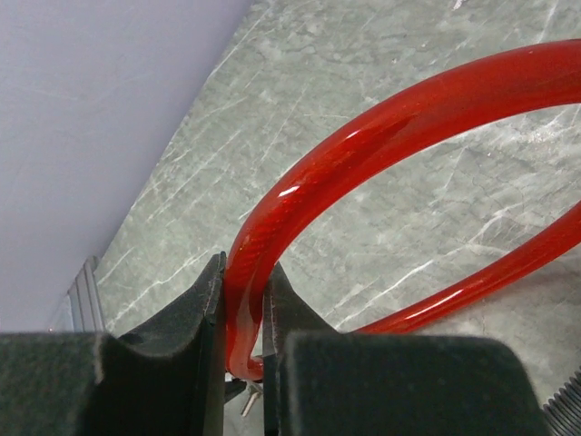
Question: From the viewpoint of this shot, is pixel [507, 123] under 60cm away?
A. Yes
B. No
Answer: A.

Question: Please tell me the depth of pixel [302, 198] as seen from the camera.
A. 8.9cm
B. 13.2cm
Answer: A.

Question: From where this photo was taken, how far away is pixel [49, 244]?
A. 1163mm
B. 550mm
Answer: B.

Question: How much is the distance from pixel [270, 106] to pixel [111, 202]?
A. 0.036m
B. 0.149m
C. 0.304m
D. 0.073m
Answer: C.

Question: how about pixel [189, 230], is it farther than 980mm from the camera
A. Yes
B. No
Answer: B.

